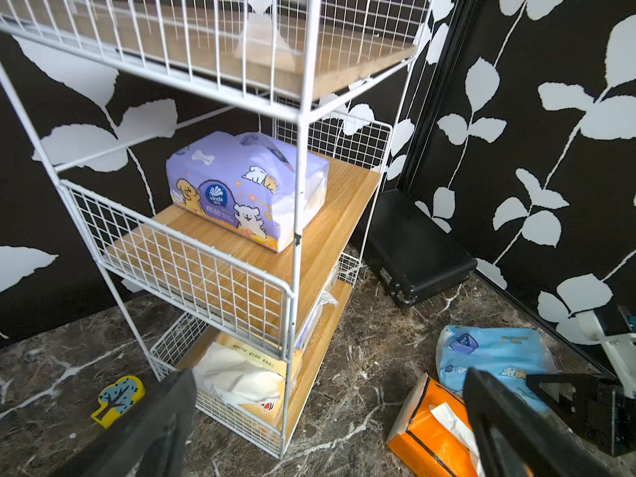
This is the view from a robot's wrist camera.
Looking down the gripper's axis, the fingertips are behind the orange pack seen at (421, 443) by 12.0 cm.
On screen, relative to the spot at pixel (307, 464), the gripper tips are higher.
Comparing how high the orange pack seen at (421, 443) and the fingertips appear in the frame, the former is lower.
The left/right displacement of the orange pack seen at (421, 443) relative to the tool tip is 10.7 cm right.
